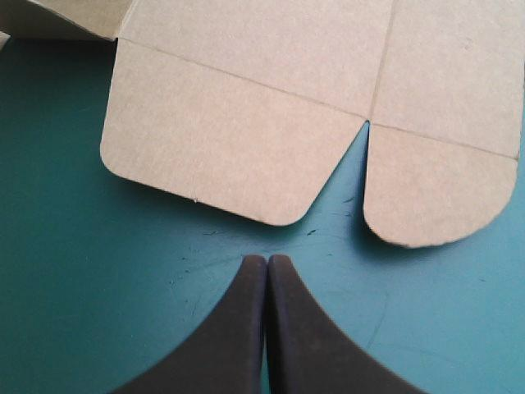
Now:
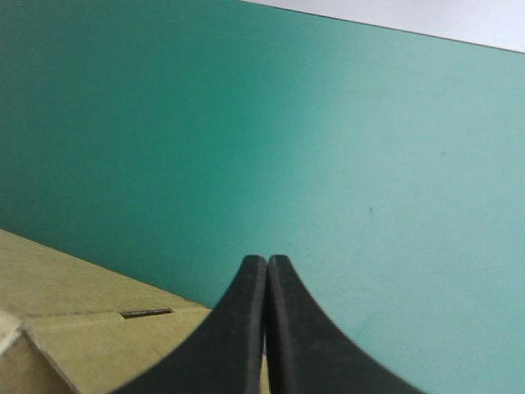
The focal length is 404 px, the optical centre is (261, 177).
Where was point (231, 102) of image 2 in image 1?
out of view
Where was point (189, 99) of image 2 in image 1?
out of view
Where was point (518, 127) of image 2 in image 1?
out of view
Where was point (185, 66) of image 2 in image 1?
out of view
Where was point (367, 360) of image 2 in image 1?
on the gripper
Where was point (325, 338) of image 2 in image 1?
on the gripper
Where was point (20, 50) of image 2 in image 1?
out of view
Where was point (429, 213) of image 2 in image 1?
out of view
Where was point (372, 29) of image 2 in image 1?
out of view
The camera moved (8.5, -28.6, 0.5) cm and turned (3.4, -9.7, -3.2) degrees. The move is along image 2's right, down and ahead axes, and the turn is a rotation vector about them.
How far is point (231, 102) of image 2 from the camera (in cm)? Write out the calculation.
In image 1: out of view, so can't triangulate
Depth by eye ≈ 44.1 cm
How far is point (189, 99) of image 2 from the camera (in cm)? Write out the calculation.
In image 1: out of view, so can't triangulate
Depth by eye ≈ 45.1 cm
